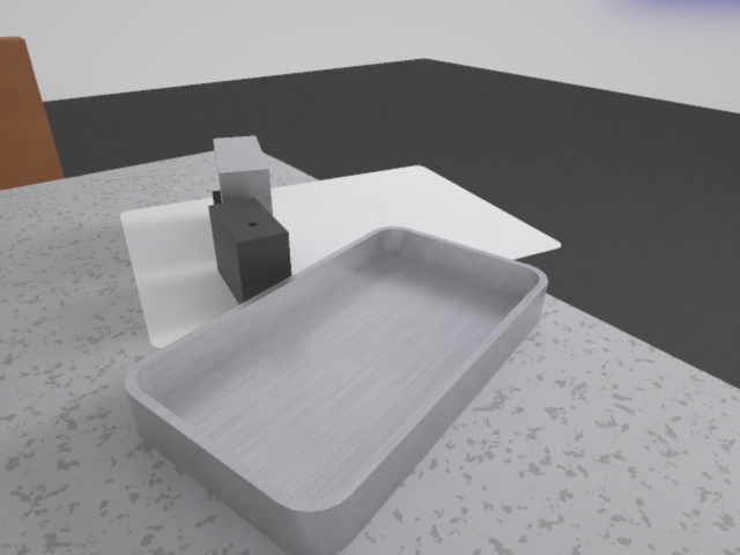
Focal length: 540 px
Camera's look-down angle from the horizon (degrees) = 30
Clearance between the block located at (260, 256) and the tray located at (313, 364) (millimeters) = 13
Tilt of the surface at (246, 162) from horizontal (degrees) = 0
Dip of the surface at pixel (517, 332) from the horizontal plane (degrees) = 90
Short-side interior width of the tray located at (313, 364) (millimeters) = 153
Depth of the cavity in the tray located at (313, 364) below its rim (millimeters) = 29
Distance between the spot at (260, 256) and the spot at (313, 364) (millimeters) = 103
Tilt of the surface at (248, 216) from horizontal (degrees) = 0
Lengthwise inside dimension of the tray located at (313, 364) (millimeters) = 276
